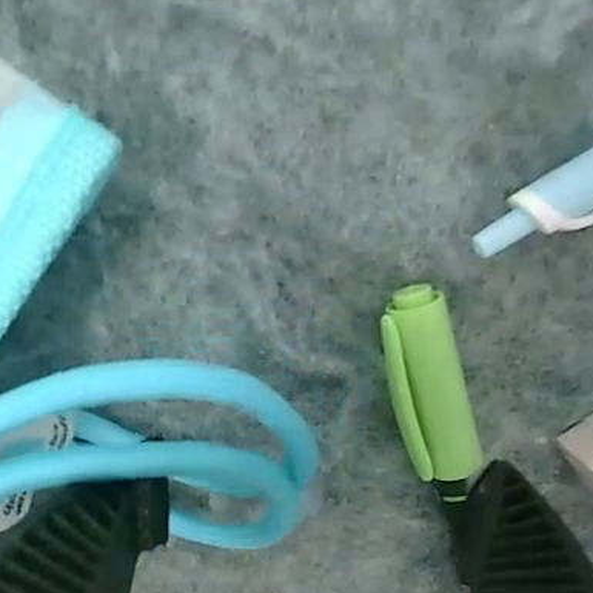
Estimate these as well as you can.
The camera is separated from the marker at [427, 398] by 5.4 inches.
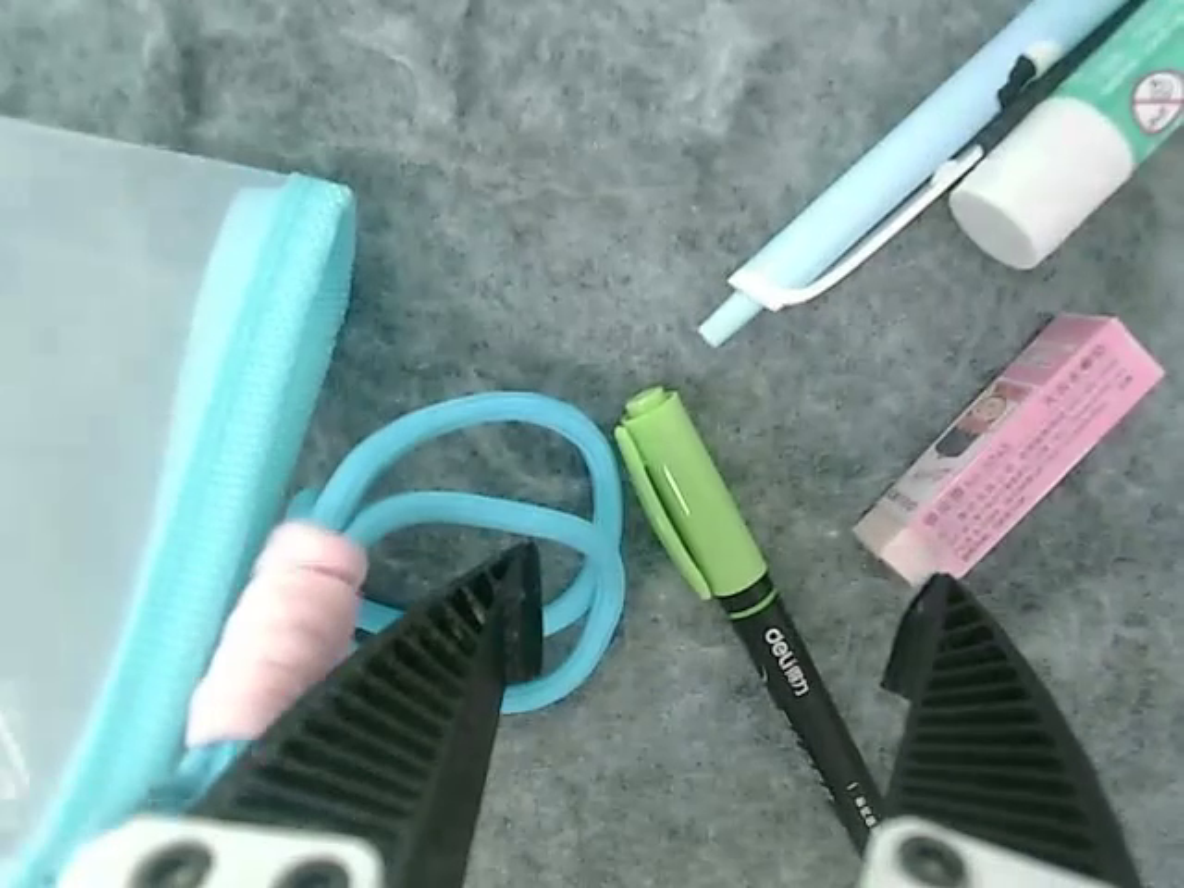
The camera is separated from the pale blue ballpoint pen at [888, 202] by 5.7 inches.
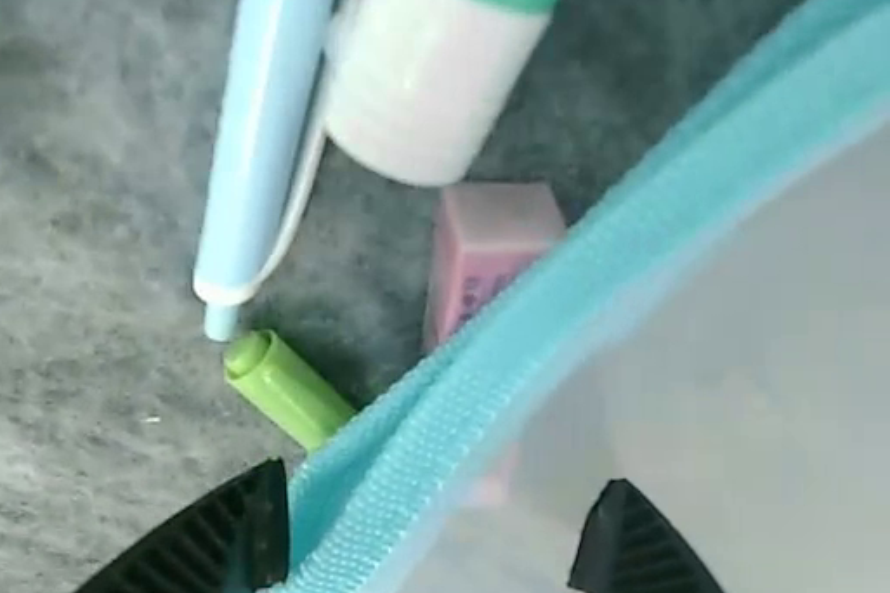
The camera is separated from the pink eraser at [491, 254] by 4.1 inches.
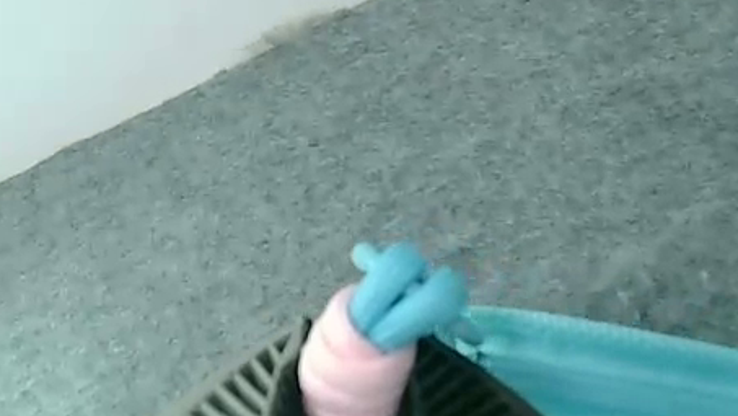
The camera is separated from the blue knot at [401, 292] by 3.7 inches.
